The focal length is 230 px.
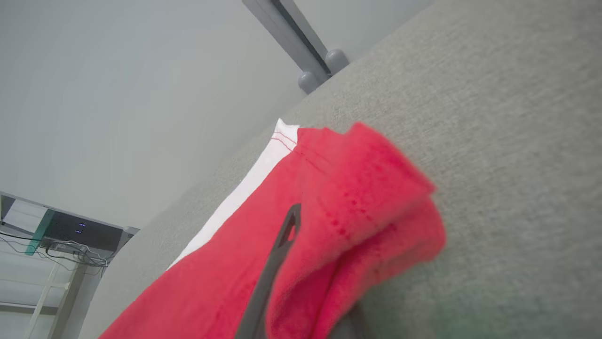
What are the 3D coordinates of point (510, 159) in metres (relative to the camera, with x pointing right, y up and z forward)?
(0.081, 0.011, 0.088)

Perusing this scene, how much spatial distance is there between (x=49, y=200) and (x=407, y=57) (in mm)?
1171

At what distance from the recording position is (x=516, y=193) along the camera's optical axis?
0.268ft

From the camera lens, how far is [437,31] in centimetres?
15.0

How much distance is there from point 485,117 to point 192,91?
1.866ft

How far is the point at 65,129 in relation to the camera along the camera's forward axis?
0.566m

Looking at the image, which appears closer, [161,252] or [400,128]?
[400,128]

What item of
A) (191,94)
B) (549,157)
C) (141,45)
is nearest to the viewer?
(549,157)

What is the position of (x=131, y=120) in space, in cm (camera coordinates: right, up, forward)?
(-42.3, 16.8, 57.0)

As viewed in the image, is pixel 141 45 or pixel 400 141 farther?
pixel 141 45

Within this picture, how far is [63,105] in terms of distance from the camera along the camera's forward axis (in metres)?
0.514

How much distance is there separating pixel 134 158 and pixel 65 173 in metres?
0.241

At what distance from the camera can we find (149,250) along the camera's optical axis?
309 mm

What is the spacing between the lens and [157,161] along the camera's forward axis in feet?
2.290

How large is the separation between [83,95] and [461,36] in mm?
700

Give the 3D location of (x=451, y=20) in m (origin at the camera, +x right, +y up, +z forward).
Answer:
(0.097, 0.109, 0.146)

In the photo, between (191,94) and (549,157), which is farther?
(191,94)

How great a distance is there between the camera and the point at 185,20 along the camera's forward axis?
41.1cm

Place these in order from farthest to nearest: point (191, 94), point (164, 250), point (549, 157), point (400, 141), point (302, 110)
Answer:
point (191, 94), point (164, 250), point (302, 110), point (400, 141), point (549, 157)

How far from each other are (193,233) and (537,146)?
0.856ft

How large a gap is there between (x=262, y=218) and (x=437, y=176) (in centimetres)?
10.2

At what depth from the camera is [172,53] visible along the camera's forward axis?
1.490 feet

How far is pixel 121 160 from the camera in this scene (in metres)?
0.679
